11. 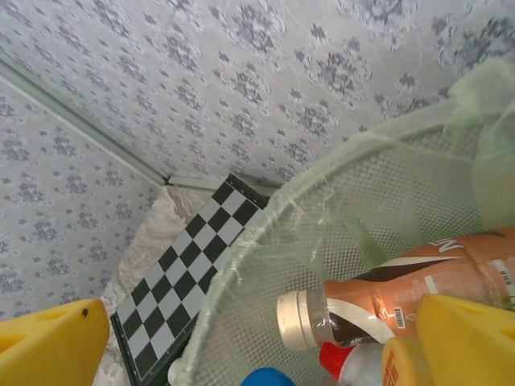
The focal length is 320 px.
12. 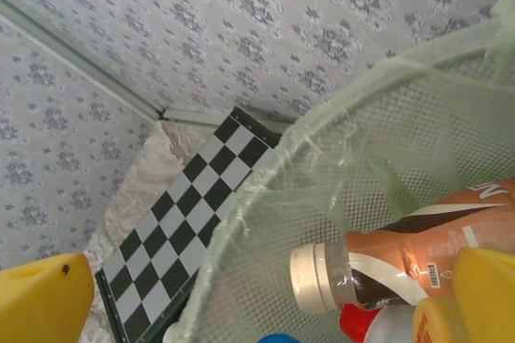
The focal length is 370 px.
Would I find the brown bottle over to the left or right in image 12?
Right
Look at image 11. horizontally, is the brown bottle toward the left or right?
Right
